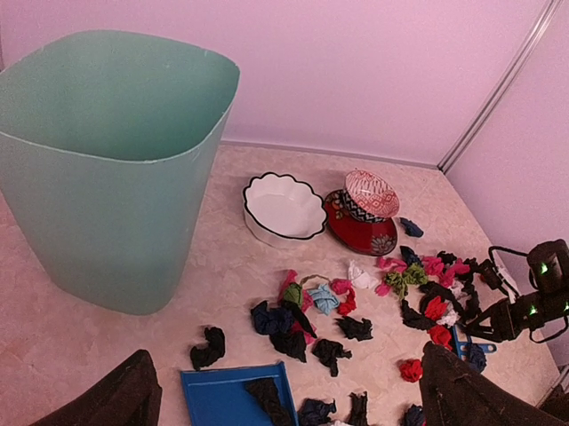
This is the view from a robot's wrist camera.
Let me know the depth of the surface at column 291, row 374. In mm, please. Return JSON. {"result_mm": 360}
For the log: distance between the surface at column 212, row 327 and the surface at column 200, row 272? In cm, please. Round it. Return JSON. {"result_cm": 9}
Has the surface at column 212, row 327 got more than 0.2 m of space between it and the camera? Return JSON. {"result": true}
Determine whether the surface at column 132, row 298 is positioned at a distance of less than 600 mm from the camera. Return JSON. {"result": true}
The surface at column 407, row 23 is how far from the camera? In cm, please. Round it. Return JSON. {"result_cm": 53}
